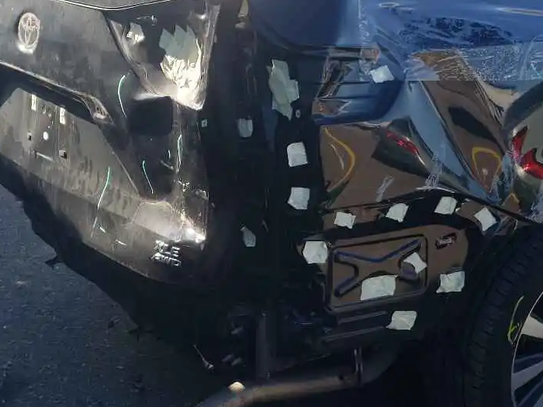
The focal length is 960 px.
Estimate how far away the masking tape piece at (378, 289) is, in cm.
251.6
